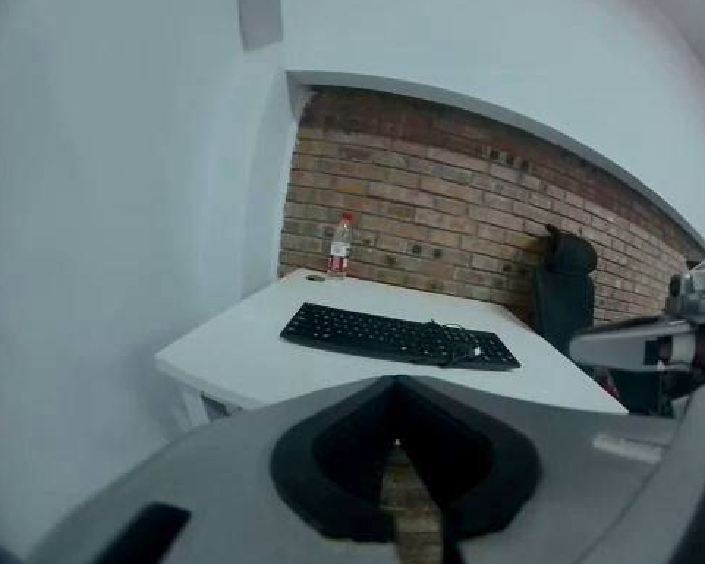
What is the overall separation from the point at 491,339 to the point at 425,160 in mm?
617

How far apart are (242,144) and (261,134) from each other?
2.50 inches

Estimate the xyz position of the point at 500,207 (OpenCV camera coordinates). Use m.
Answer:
(0.534, -0.275, 0.670)

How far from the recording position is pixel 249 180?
59.9 centimetres

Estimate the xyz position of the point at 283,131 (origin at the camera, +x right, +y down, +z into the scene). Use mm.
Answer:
(-250, -507, 662)

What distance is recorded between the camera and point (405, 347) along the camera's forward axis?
0.365 meters

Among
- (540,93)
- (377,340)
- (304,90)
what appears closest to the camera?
(377,340)

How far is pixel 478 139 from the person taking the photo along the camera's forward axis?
0.624m

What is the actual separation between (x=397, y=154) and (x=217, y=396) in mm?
802

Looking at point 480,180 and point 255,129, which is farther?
point 480,180

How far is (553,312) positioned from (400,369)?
54.8 cm

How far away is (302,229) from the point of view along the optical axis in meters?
0.805

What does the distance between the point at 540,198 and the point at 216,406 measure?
112.8 cm

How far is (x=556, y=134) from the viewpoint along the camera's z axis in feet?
1.518

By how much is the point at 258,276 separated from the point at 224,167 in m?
0.363

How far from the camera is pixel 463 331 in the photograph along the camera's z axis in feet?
1.424

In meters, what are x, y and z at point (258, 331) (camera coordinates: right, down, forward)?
(-0.170, 0.090, 0.393)

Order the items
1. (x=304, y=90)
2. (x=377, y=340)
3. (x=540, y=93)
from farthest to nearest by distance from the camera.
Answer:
(x=304, y=90)
(x=540, y=93)
(x=377, y=340)

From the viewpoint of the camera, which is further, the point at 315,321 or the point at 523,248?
the point at 523,248

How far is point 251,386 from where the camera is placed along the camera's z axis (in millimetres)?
268

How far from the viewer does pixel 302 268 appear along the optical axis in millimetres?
829

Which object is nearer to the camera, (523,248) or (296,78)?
(296,78)

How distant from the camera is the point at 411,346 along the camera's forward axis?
373 mm
